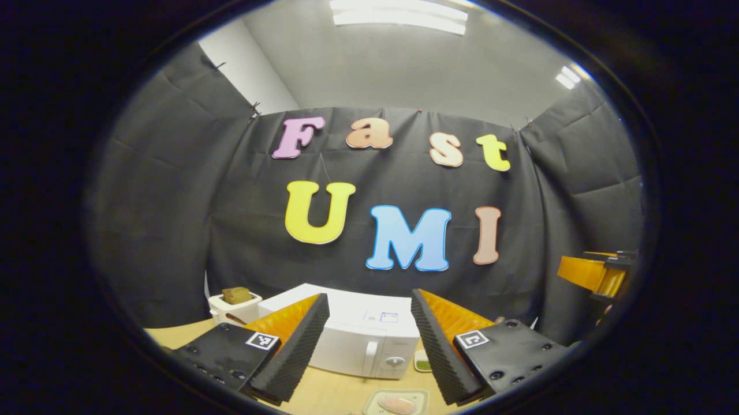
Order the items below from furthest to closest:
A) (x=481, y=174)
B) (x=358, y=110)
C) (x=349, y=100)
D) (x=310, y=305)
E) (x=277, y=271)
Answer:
(x=349, y=100), (x=358, y=110), (x=481, y=174), (x=277, y=271), (x=310, y=305)

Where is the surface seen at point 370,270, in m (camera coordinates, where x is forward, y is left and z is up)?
(0.763, -0.005, -0.295)

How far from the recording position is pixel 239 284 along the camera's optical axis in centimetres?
70.9

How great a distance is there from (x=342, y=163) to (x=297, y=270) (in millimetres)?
632

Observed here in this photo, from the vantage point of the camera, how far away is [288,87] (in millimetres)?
2158

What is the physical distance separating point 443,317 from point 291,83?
11.028ft

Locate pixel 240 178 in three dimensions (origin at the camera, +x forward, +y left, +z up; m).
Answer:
(0.879, 0.761, 0.213)

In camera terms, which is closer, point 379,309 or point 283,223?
point 379,309

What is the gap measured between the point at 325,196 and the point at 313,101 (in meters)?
2.687

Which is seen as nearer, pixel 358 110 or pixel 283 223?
pixel 283 223

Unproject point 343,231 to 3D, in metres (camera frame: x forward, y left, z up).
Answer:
(0.810, 0.116, -0.107)

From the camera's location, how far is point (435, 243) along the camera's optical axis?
775 mm

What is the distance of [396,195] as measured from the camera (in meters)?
0.851

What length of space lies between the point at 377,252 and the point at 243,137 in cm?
122.4

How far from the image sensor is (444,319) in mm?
94

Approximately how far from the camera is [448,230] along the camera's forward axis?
2.591 feet

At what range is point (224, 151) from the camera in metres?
0.842

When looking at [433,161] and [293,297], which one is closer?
[293,297]

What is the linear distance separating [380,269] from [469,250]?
427mm

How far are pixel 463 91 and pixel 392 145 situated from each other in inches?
82.90

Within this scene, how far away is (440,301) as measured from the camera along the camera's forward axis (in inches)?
4.71

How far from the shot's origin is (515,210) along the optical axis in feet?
2.566

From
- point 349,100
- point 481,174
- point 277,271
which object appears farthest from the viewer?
point 349,100
